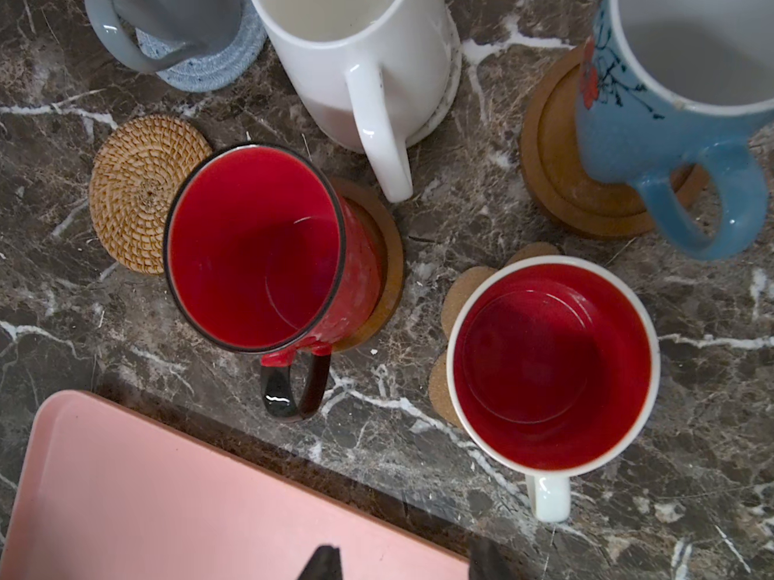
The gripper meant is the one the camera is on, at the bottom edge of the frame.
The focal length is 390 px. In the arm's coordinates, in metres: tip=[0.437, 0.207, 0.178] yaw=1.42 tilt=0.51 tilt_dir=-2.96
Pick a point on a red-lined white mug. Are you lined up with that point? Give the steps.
Red-lined white mug: pixel (553, 364)
Going straight down, the gripper lands at: (448, 428)
Gap right in the picture ~ 0.063 m
Gap up in the picture ~ 0.039 m
Picture right, in the arm's axes = (cos(yaw), sin(yaw)) = (cos(1.42), sin(1.42)) = (0.150, 0.989)
Picture up, in the arm's axes = (-sin(yaw), cos(yaw)) = (-0.989, 0.150)
Move = gap right * picture right + gap up * picture up = 0.063 * (0.150, 0.989) + 0.039 * (-0.989, 0.150) = (-0.029, 0.068) m
New position = tip + move = (0.437, 0.207) + (-0.029, 0.068) = (0.408, 0.275) m
Distance to move = sqrt((-0.029)**2 + 0.068**2) = 0.074 m
Lined up (within 0.02 m)? 0.074 >= 0.02, so no
